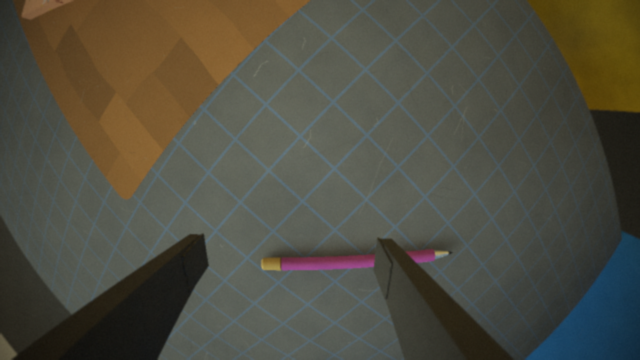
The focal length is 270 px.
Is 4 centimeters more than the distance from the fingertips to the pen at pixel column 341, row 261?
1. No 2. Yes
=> 1. No
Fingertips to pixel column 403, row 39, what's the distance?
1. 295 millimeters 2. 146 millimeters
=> 2. 146 millimeters
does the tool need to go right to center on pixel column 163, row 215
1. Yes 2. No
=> 2. No
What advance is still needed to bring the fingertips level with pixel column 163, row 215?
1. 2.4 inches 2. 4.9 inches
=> 1. 2.4 inches
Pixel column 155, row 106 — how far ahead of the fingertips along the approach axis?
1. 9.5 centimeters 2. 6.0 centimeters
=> 2. 6.0 centimeters
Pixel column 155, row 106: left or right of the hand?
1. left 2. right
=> 1. left
